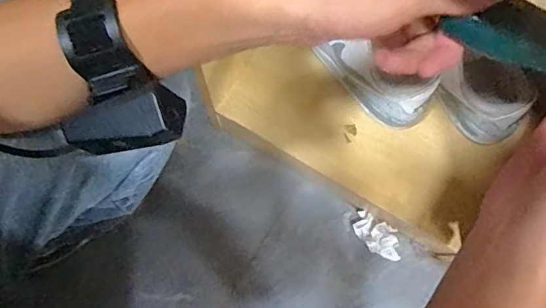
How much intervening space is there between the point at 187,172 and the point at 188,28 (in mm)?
489

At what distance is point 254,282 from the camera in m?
0.72

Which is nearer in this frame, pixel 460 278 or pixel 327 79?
pixel 460 278

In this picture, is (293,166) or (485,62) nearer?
(485,62)

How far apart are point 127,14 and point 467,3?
18.5 cm

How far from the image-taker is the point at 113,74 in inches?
11.27

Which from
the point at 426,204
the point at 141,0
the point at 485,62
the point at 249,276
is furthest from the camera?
the point at 249,276

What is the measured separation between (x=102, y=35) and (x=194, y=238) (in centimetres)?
49.1

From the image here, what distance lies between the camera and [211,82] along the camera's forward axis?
2.187ft

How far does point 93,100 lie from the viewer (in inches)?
11.52

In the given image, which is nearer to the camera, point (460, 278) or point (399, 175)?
point (460, 278)

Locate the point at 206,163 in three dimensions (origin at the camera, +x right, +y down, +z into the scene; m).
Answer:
(-0.103, 0.015, 0.751)

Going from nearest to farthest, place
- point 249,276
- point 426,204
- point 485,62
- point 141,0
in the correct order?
point 141,0 < point 485,62 < point 426,204 < point 249,276

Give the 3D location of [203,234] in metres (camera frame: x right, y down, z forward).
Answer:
(-0.104, 0.121, 0.727)

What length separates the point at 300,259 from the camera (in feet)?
2.38

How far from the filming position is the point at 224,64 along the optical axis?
2.219 ft

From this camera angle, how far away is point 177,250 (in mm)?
715

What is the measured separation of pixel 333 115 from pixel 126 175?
1.160ft

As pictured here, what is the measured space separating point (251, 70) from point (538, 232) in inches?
19.17

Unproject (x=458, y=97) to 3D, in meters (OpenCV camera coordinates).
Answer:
(0.227, -0.069, 0.592)

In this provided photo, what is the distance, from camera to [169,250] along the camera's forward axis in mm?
713

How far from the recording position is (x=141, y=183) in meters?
0.41

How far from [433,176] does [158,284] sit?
1.363 feet
